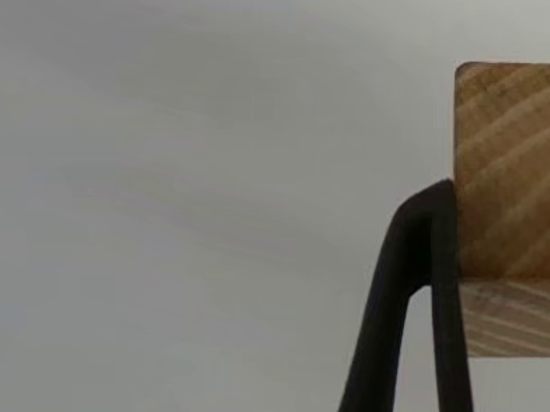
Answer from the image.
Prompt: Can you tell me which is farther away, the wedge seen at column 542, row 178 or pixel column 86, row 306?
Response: Pixel column 86, row 306.

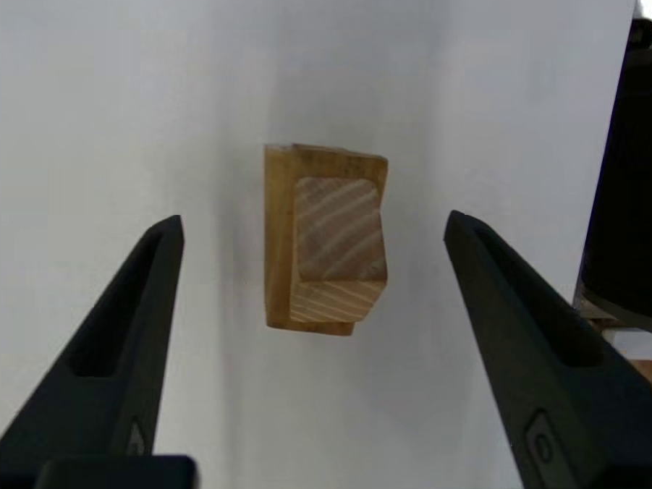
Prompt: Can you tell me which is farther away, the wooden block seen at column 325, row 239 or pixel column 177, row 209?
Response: Pixel column 177, row 209.

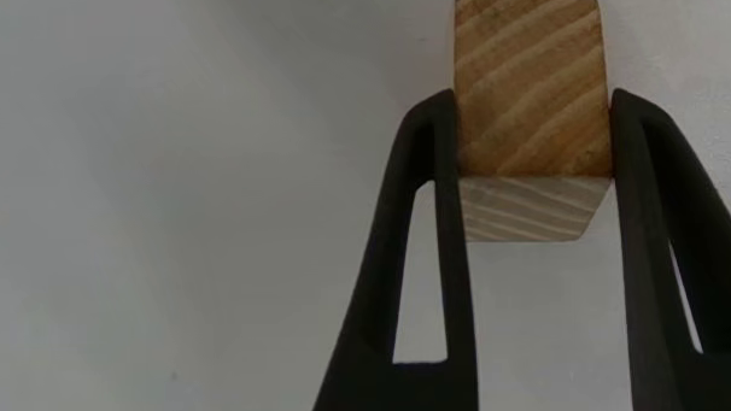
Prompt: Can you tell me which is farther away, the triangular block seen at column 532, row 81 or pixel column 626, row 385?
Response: Pixel column 626, row 385.

